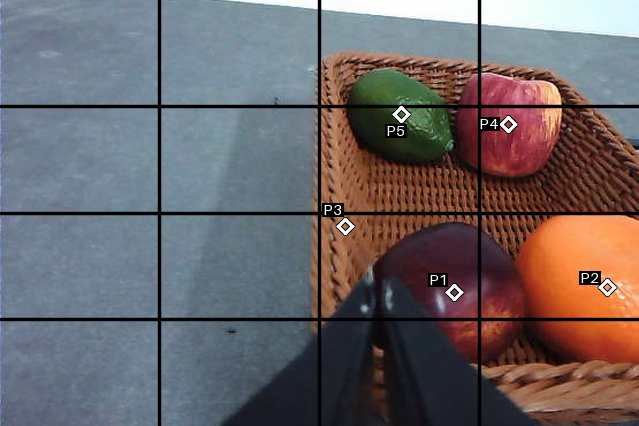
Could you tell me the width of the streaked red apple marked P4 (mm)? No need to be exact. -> I'd put it at 68 mm.
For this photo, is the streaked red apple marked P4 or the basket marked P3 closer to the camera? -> Should be the basket.
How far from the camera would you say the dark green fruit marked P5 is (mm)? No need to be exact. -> The camera is 349 mm from the dark green fruit marked P5.
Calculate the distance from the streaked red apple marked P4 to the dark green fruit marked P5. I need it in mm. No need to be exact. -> Roughly 70 mm in a straight line.
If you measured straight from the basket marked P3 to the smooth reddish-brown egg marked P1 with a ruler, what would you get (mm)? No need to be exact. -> Estimated: 59 mm.
